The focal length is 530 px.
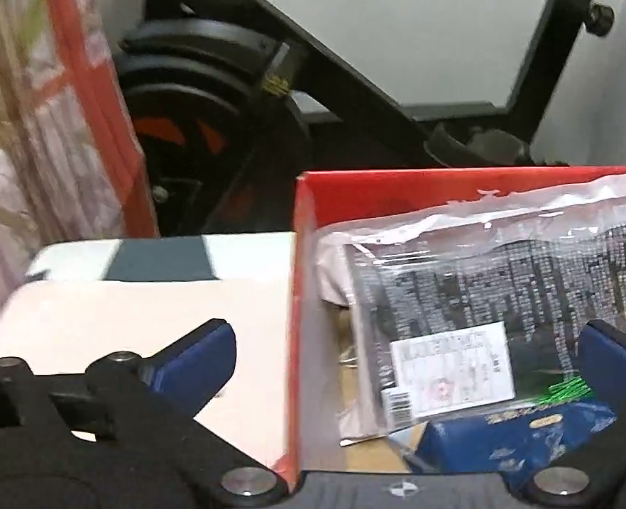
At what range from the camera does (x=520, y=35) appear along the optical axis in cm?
94.3

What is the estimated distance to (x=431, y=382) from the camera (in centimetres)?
30.9

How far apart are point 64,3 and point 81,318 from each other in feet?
1.090

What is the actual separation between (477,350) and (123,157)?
516 mm

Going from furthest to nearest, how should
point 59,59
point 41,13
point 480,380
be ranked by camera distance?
1. point 59,59
2. point 41,13
3. point 480,380

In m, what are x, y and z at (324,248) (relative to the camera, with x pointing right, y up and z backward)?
(0.007, 0.004, -0.321)

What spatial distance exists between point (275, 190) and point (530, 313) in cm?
61.7

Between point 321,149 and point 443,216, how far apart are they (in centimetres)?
56.9

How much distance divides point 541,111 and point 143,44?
62.6 cm

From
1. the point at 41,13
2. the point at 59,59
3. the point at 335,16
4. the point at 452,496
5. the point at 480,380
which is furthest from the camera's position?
the point at 335,16

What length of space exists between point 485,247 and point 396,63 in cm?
79.3

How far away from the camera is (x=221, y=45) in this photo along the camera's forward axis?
2.315 feet

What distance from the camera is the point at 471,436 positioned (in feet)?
0.871

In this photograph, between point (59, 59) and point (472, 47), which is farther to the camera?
point (472, 47)

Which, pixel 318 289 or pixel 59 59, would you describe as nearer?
pixel 318 289

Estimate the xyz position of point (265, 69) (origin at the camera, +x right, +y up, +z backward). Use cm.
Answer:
(-7.3, 25.9, -72.4)

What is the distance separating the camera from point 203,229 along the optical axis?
0.913 metres

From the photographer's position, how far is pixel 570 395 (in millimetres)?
301

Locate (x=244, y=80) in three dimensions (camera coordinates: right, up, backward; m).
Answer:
(-0.105, 0.247, -0.737)

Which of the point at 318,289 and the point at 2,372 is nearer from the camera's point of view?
the point at 2,372

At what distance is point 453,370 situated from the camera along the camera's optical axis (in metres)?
0.309

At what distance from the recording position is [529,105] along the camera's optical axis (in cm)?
76.1

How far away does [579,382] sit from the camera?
0.990 feet
